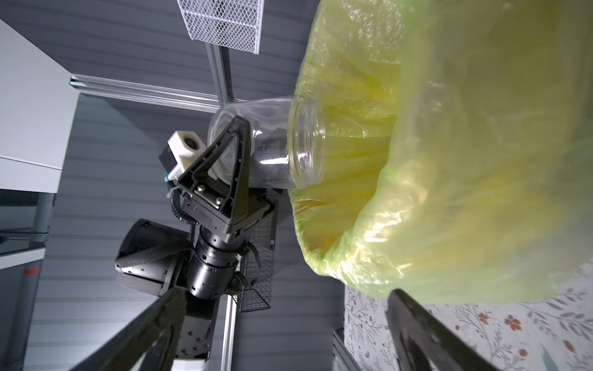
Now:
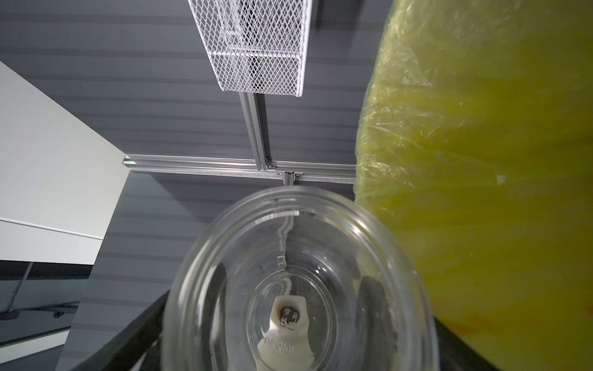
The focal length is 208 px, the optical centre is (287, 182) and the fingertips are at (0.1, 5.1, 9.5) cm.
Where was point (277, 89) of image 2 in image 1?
[238, 46]
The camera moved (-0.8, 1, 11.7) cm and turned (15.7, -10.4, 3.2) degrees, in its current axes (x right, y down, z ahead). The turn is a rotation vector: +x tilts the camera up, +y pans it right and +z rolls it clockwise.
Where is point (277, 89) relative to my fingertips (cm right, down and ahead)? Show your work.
Match in image 1: (238, 46)
Lens distortion: small, but non-square pixels can throw off triangulation
Estimated depth ≈ 26.2 cm
Right of the camera ≈ -1.2 cm
Down from the camera ≈ -10.9 cm
From the fingertips = (right, down, depth) - fingertips = (-1.2, -10.9, 26.2) - (0.1, 5.1, 9.5) = (-1.3, -16.0, 16.7) cm
Between the fingers? no
